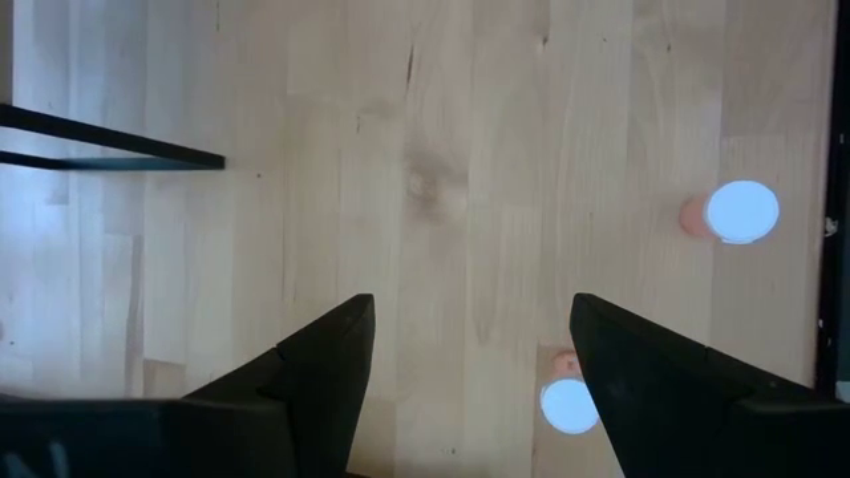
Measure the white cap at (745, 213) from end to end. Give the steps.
Physical size ≈ 2.6 cm
Edges: (720, 188), (766, 234)
Size in the image = √((766 − 720)² + (234 − 188)²) = 65 px
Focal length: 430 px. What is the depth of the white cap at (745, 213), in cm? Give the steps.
Distance = focal length × physical size / size in the image = 430 × 2.6 / 65 = 17.2 cm
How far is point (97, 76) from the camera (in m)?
0.366
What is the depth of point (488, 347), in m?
0.272
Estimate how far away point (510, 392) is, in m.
0.268
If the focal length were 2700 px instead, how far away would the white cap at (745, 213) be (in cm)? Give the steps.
Distance = focal length × physical size / size in the image = 2700 × 2.6 / 65 = 108.0 cm
